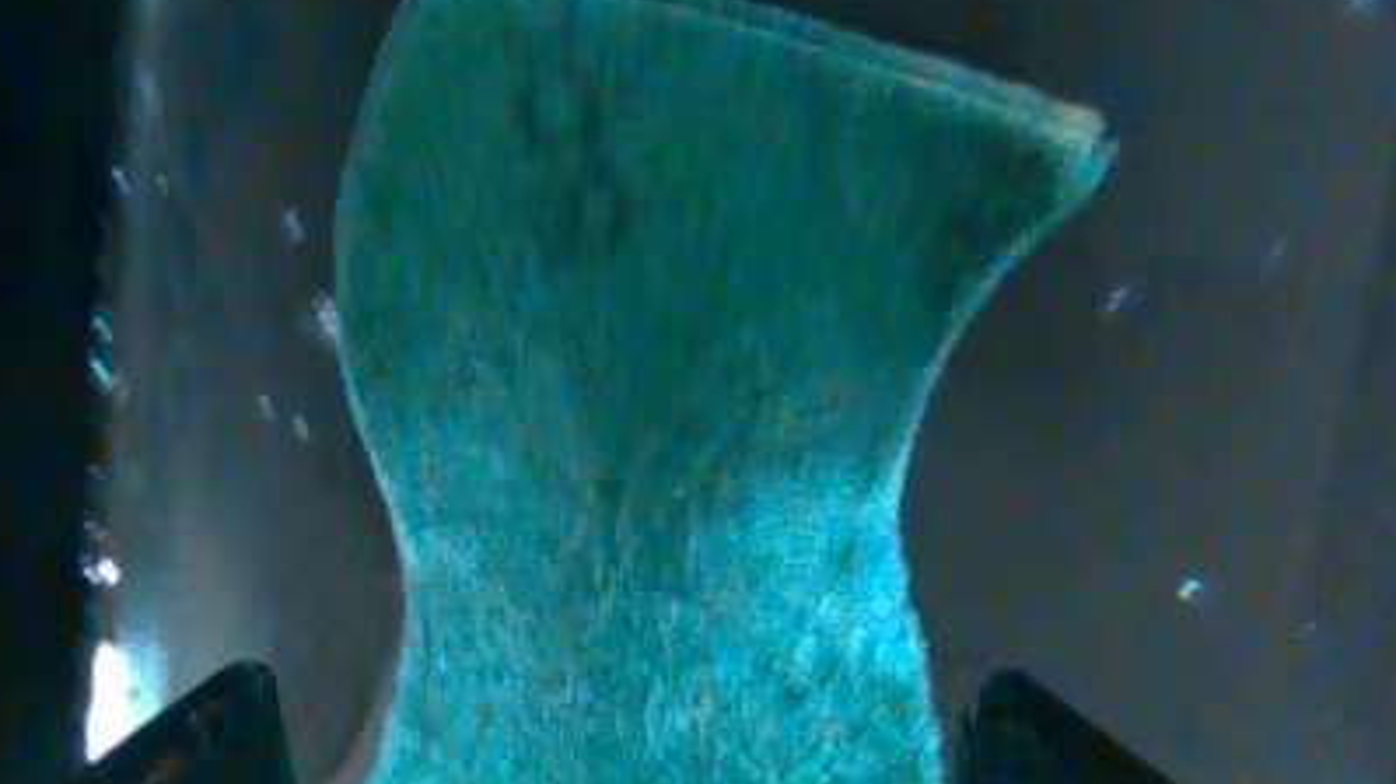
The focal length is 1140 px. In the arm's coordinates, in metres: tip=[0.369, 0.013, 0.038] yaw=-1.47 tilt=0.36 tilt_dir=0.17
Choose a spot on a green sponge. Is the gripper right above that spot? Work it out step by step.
Green sponge: pixel (652, 397)
Where the gripper would land: (616, 651)
Gap right in the picture: about 0.003 m
Gap up in the picture: about 0.026 m
Picture right, in the arm's axes = (cos(yaw), sin(yaw)) = (cos(-1.47), sin(-1.47)) = (0.101, -0.995)
Picture up, in the arm's axes = (-sin(yaw), cos(yaw)) = (0.995, 0.101)
Move = gap right * picture right + gap up * picture up = 0.003 * (0.101, -0.995) + 0.026 * (0.995, 0.101) = (0.026, 0.000) m
New position = tip + move = (0.369, 0.013) + (0.026, 0.000) = (0.395, 0.013) m
Distance to move = sqrt(0.026^2 + 0.000^2) = 0.026 m
Lined up (within 0.02 m)? 0.026 >= 0.02, so no
